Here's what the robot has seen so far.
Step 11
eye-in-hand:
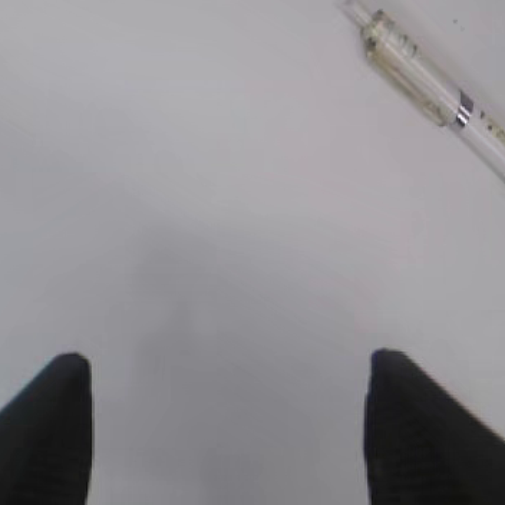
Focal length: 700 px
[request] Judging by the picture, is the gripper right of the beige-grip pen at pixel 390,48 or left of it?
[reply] left
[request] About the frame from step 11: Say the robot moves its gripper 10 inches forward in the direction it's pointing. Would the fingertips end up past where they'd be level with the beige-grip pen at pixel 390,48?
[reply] Yes.
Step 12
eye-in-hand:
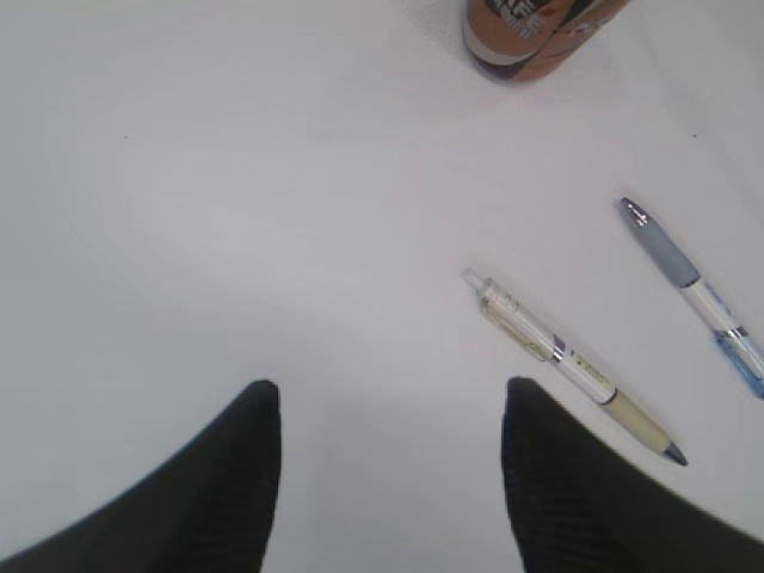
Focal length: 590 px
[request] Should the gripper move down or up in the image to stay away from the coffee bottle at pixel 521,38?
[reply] down
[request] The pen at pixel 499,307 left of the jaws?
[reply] No.
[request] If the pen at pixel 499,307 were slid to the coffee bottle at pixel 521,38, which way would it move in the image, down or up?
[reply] up
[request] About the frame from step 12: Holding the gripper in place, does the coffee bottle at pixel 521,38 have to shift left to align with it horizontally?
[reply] Yes.
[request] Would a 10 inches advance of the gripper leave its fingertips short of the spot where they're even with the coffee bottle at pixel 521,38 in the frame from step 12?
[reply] No.
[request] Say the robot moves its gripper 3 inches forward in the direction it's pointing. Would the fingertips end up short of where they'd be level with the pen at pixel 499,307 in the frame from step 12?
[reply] Yes.
